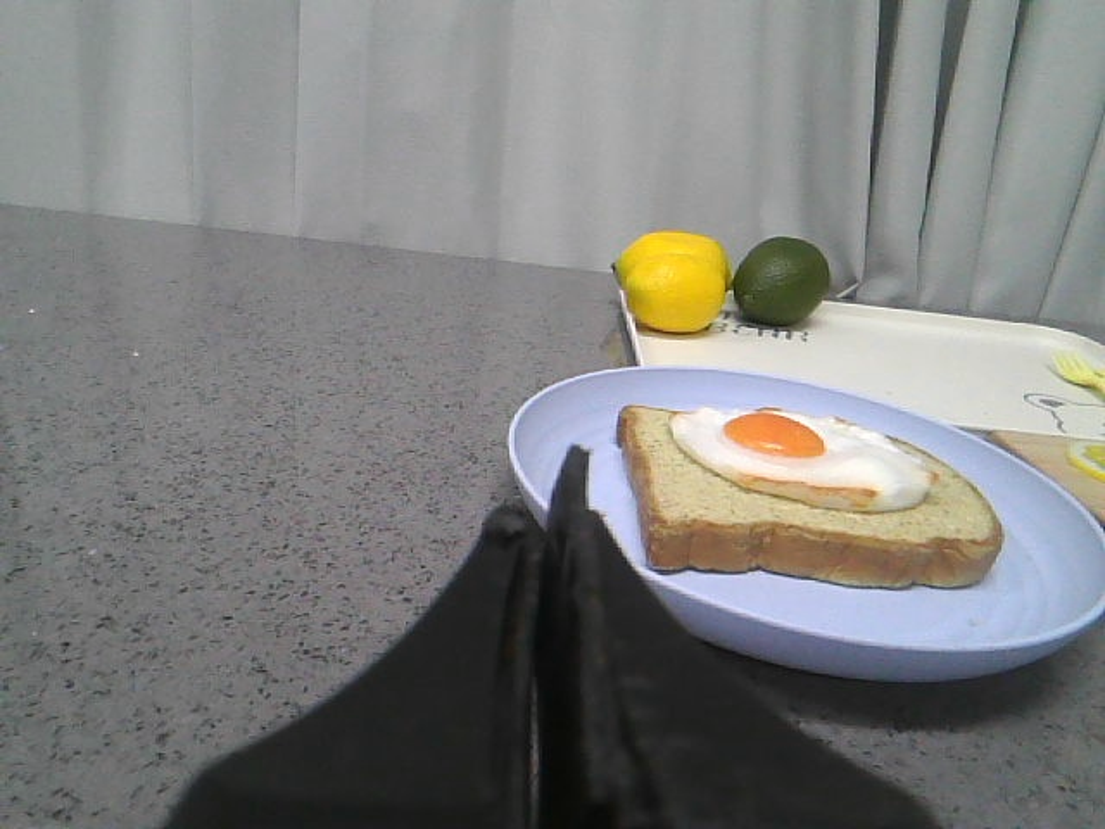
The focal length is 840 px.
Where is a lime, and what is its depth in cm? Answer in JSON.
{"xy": [781, 280], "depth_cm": 62.5}
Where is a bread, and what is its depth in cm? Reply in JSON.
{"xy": [703, 522], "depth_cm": 29.7}
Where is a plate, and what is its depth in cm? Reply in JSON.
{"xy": [822, 639], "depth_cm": 23.2}
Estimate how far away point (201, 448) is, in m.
0.361
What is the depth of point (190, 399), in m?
0.409
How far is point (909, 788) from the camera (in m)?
0.224
